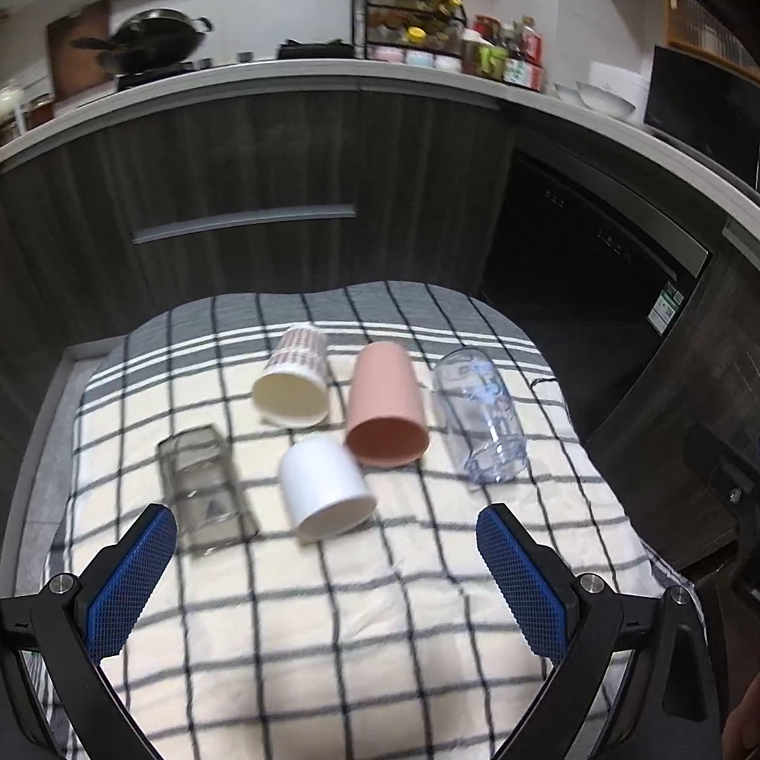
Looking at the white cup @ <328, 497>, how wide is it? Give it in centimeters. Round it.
6 cm
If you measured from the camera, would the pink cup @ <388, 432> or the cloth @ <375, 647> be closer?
The cloth
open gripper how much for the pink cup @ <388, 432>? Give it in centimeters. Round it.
6 cm
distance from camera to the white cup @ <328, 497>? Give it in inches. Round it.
10 in
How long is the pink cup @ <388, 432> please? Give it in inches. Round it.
5 in
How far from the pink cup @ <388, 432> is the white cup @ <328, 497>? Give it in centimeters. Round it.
10 cm
